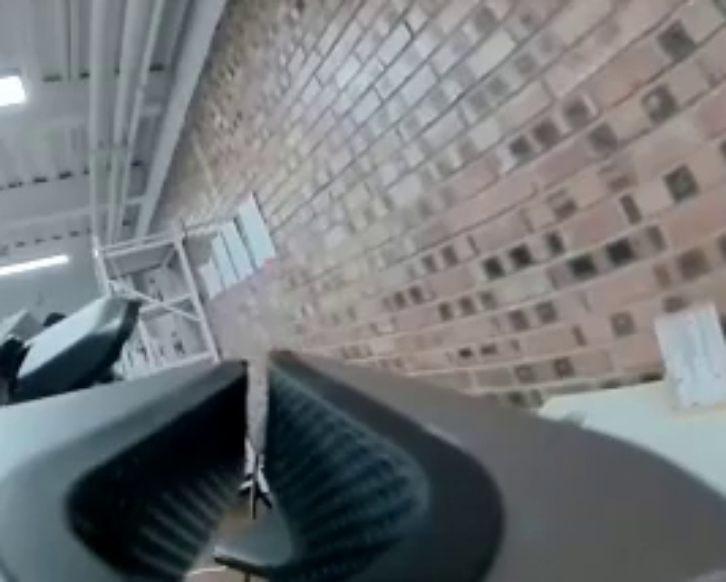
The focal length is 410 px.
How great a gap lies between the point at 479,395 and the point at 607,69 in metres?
0.77

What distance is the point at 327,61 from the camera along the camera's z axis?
1.03 m

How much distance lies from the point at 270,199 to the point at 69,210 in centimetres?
285.3

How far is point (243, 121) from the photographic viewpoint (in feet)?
5.03

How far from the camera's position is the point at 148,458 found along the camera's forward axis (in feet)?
0.25

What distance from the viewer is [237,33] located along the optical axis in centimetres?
133.4

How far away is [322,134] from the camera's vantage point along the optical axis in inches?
46.50

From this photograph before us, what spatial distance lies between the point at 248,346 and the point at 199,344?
32.63 inches

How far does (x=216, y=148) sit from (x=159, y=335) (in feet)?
5.52

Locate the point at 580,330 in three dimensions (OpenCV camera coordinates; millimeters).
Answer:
(413, 91, 811)

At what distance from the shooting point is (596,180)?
2.214 feet

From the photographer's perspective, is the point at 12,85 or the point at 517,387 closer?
the point at 517,387

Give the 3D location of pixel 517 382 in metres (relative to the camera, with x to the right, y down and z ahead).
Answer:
(0.344, 0.210, 0.973)

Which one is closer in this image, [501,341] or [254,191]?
[501,341]

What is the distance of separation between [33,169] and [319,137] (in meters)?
3.18

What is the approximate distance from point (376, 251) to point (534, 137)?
564 millimetres

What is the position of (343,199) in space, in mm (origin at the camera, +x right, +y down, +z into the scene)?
(-52, -265, 1217)

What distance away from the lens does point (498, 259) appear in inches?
35.07

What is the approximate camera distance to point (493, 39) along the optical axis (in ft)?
2.24

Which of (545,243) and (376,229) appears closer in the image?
(545,243)

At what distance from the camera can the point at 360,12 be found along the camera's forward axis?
87.7 centimetres

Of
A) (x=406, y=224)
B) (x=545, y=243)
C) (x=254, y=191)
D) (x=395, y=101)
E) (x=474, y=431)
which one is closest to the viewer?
(x=474, y=431)

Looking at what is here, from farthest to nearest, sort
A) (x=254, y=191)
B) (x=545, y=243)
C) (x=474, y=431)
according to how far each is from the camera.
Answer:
1. (x=254, y=191)
2. (x=545, y=243)
3. (x=474, y=431)
